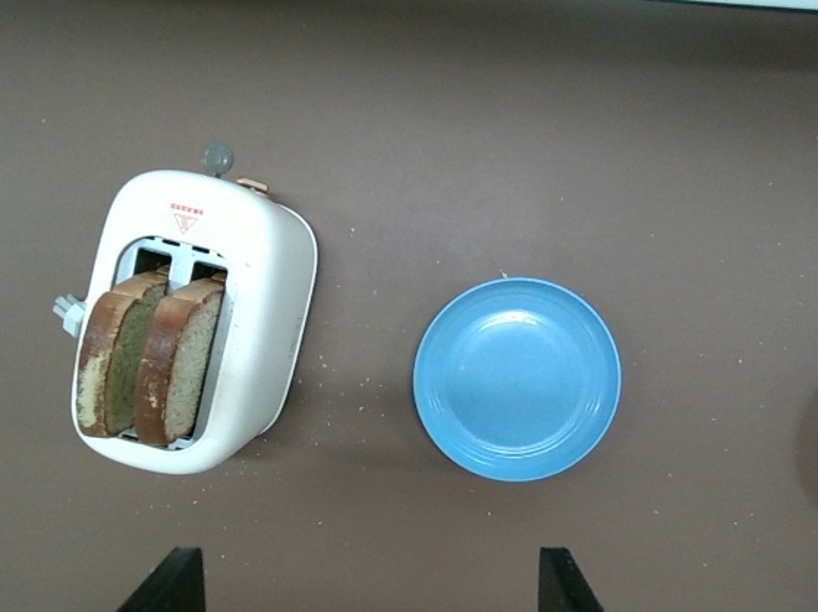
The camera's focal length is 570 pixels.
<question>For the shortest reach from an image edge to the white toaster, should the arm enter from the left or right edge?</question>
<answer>Left.</answer>
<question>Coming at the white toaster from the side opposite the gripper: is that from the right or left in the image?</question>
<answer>Left.</answer>
